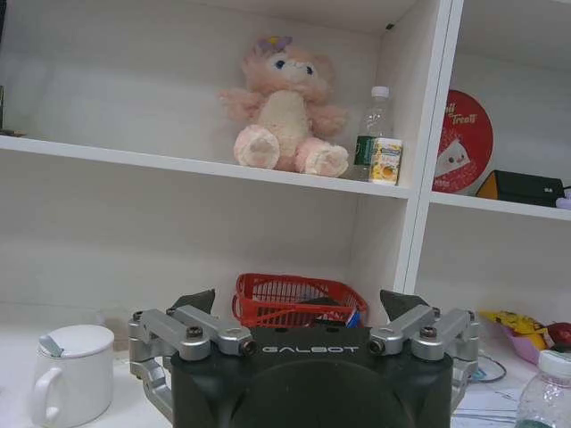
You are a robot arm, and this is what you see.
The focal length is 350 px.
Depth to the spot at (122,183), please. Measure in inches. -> 29.3 inches
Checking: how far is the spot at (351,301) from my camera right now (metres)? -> 0.757 metres
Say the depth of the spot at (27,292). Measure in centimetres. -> 74.9 centimetres
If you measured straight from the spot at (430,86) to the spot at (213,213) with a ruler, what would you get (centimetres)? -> 49.0 centimetres
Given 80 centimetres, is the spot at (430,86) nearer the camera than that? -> yep
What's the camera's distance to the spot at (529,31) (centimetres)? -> 66.2 centimetres
